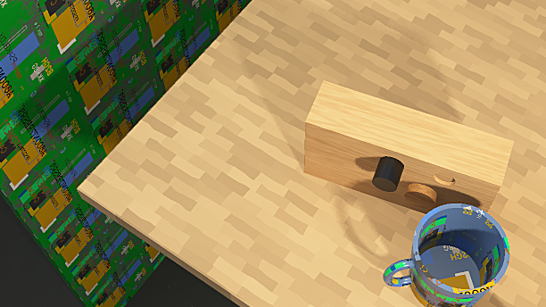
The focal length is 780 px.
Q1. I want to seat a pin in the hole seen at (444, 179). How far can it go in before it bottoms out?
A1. 0.004 meters

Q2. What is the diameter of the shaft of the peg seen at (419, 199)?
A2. 0.034 meters

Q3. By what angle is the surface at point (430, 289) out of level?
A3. 85°

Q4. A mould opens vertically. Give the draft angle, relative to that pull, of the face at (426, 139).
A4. 90°

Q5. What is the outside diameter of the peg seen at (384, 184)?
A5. 0.027 meters

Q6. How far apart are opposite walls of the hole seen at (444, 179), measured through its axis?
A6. 0.023 meters

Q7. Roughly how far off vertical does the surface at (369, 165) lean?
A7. 0°

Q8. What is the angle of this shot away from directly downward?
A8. 29°

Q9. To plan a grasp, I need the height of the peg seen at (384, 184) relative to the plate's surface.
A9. 0.027 meters

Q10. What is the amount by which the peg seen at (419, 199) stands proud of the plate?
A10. 0.010 meters

